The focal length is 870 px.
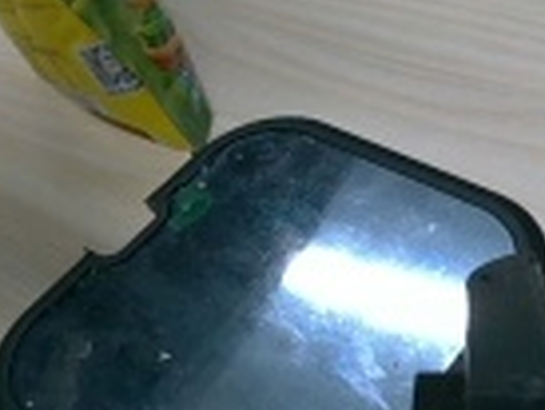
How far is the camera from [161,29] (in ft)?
0.980

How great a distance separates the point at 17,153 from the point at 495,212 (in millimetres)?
242

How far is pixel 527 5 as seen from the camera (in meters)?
0.307

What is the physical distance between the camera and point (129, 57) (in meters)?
0.285

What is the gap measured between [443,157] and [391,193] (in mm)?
132

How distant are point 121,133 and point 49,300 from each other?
18.2cm

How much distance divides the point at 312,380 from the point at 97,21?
0.179 meters

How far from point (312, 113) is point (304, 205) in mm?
156

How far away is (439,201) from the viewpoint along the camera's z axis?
0.139 meters

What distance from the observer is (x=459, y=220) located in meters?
0.135

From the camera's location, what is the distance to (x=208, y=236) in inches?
6.04

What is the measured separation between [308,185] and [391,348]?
41mm

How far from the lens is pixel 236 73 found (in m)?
0.333

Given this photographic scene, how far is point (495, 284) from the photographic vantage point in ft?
0.313

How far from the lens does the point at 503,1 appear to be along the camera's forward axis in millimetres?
312

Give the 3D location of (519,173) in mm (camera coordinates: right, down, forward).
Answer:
(74, -10, 255)

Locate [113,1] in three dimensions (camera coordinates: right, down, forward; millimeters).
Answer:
(-44, -59, 278)

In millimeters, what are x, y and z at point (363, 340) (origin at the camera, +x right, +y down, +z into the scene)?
(13, 19, 123)
